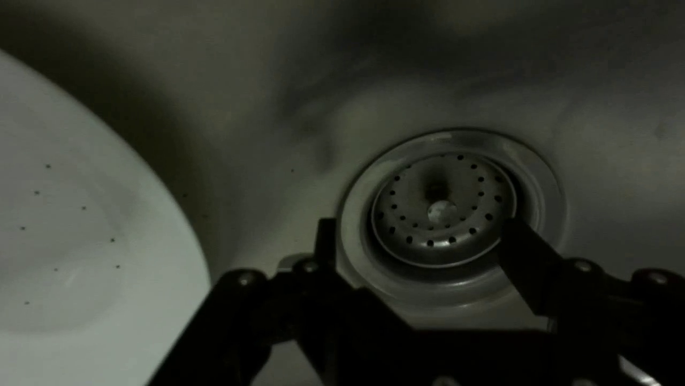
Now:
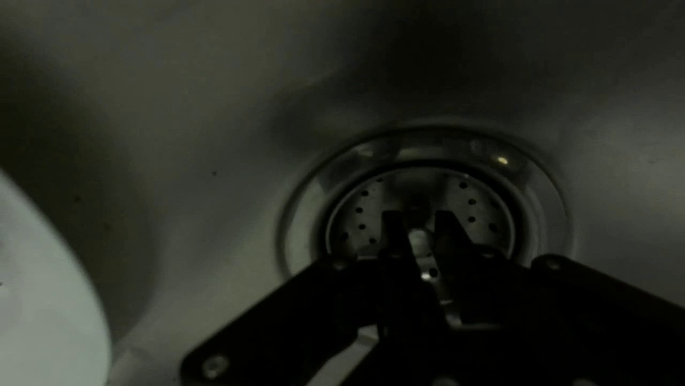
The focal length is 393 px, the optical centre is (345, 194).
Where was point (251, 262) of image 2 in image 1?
[314, 241]
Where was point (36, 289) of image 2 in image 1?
[152, 268]
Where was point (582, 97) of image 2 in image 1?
[566, 103]
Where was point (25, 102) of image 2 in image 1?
[156, 124]
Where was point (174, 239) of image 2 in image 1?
[256, 224]
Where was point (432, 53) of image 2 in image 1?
[458, 77]
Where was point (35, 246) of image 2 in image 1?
[164, 231]
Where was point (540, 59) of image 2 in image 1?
[534, 78]
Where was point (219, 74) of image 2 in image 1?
[303, 97]
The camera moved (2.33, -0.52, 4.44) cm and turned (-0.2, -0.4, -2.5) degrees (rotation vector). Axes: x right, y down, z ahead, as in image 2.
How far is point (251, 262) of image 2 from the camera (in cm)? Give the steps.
In image 1: (314, 241)
Lens distortion: small
Corrected for the turn = (314, 241) rotated by (0.2, 0.4, 2.5) degrees = (315, 238)
Disparity in x = 315 - 251 = 64 px
Pixels from centre = 315 - 345 = -30 px
Depth = (focal length * move right - pixels from centre * move ahead) / disparity = (393 * 2.33 - (-30) * 4.44) / 64 = (915.69 - (-133.2)) / 64 = 1048.89 / 64 = 16.4 cm
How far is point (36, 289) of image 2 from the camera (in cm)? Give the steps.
In image 1: (152, 268)
Lens distortion: small
Corrected for the turn = (152, 268) rotated by (0.2, 0.4, 2.5) degrees = (153, 258)
Disparity in x = 153 - 36 = 117 px
Pixels from centre = 153 - 345 = -192 px
Depth = (focal length * move right - pixels from centre * move ahead) / disparity = (393 * 2.33 - (-192) * 4.44) / 117 = (915.69 - (-852.48)) / 117 = 1768.17 / 117 = 15.1 cm
